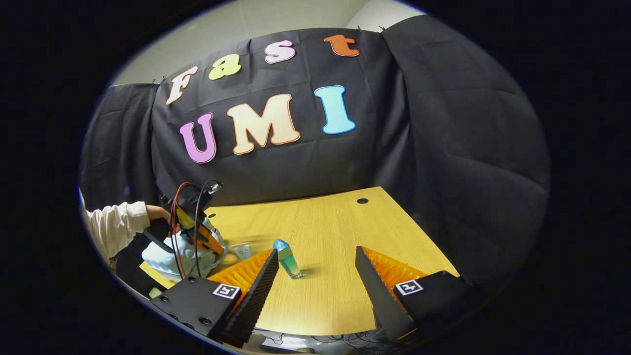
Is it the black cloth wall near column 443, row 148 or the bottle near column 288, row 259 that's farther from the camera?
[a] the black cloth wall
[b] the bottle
a
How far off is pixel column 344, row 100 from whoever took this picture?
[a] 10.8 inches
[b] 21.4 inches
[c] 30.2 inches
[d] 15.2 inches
c
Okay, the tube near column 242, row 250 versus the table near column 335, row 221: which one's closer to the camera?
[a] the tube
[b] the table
a
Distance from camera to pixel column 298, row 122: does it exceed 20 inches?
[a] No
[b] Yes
b
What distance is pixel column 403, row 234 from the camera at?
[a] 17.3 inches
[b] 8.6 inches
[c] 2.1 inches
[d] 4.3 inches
a
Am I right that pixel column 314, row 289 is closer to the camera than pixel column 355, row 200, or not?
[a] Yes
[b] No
a
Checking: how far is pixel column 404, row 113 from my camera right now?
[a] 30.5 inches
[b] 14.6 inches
a
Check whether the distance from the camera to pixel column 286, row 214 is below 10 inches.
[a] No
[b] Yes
a
